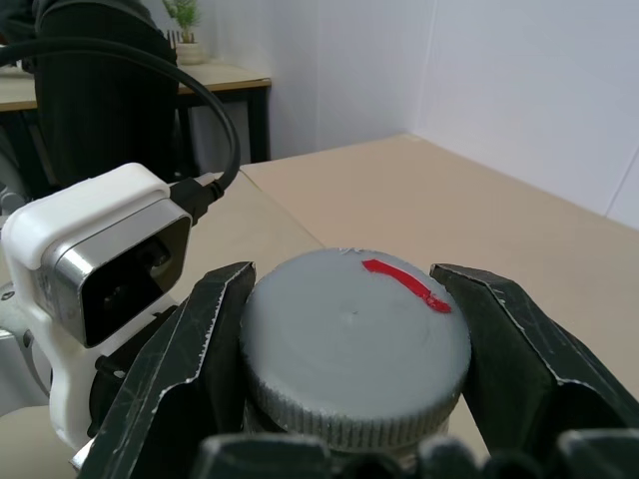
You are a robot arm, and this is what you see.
Input: Need to know the nearer one: the surface at (328, 431) or the surface at (328, 260).
Output: That's the surface at (328, 431).
Input: Estimate the distance that separates the surface at (332, 437) and the surface at (51, 222). A rough figure will do.
Output: I get 9 centimetres.
Input: Find the depth of the surface at (116, 175). A rough figure will do.
Output: Estimated at 12 centimetres.
